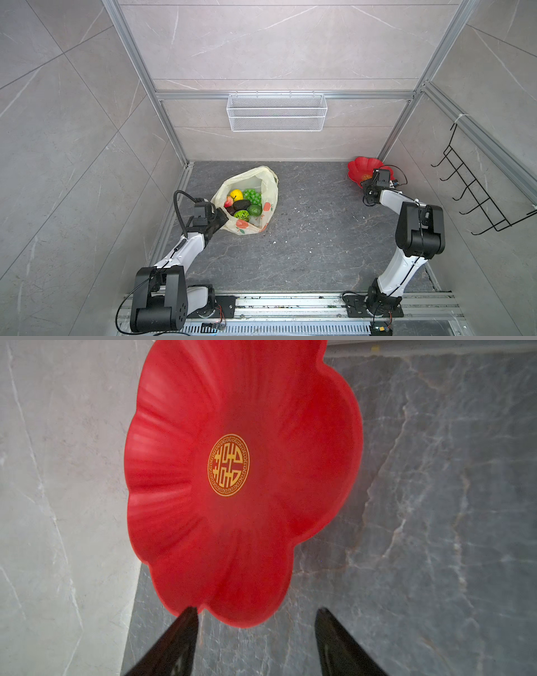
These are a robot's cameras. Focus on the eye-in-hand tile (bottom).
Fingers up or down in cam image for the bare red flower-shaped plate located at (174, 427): up
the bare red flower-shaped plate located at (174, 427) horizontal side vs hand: left
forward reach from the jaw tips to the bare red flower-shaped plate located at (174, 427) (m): 0.180
